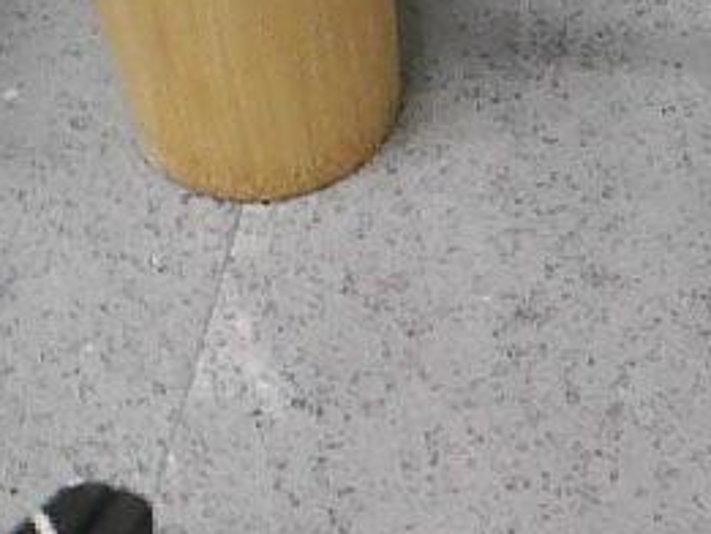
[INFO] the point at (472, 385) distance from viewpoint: 13.5 in
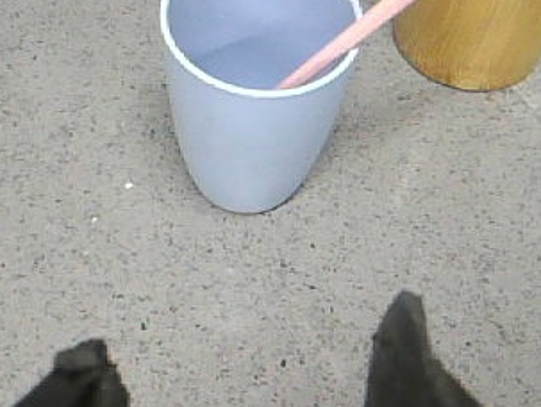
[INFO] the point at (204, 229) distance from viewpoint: 16.0 in
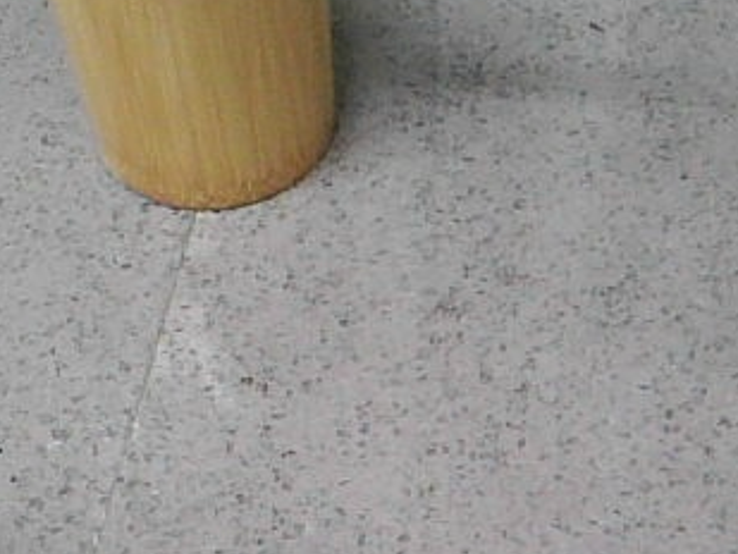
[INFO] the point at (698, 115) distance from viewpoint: 15.7 in
